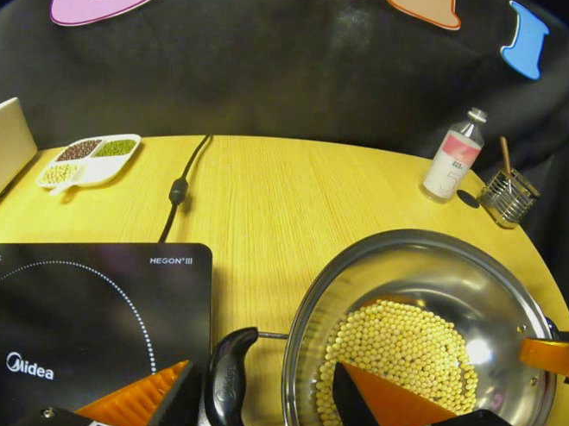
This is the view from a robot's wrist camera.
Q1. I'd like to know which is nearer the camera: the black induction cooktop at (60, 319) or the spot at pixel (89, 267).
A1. The black induction cooktop at (60, 319) sits closer.

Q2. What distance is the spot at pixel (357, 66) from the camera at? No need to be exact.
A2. Its depth is about 38 centimetres.

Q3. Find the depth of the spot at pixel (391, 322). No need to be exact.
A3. Roughly 20 centimetres from the viewpoint.

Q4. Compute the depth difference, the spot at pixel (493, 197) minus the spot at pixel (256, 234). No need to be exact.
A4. Depth difference is 12 centimetres.

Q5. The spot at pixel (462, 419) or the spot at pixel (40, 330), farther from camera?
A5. The spot at pixel (40, 330) is farther.

